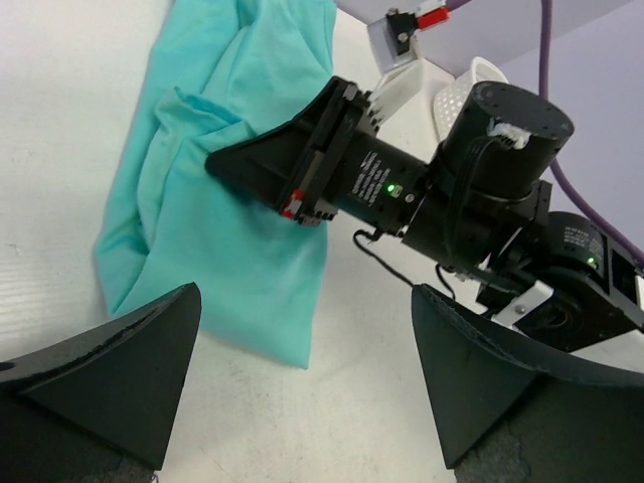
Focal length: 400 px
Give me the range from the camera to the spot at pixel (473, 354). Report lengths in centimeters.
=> 9.0 cm.
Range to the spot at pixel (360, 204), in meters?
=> 0.266 m.
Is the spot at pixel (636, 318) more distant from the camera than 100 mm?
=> Yes.
